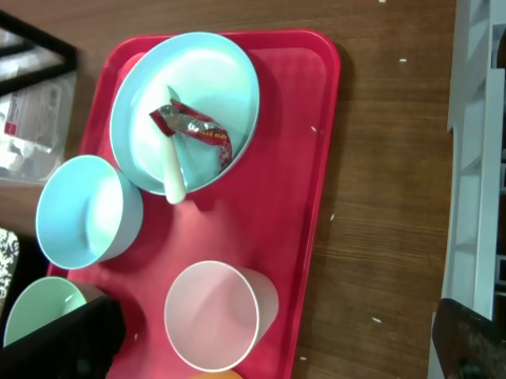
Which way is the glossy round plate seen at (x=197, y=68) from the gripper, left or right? Left
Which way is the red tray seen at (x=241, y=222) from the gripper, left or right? Left
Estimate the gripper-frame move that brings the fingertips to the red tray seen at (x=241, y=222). Left: 34 mm, down: 101 mm, forward: 223 mm
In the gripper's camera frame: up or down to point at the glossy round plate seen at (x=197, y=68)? Up
